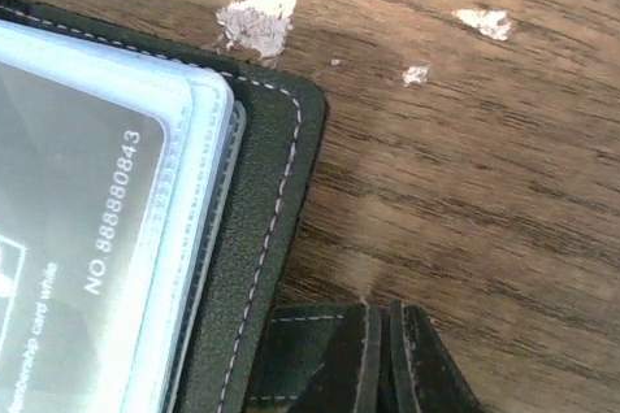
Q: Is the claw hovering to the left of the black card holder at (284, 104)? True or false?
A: false
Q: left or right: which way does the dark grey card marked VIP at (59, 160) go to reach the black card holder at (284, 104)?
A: right
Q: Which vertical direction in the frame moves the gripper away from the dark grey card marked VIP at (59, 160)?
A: down
